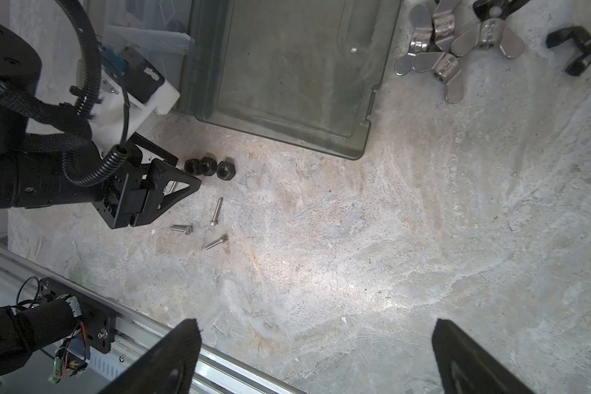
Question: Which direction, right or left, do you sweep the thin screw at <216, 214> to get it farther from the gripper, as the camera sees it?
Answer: left

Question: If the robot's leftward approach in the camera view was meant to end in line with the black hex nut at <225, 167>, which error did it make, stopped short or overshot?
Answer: stopped short

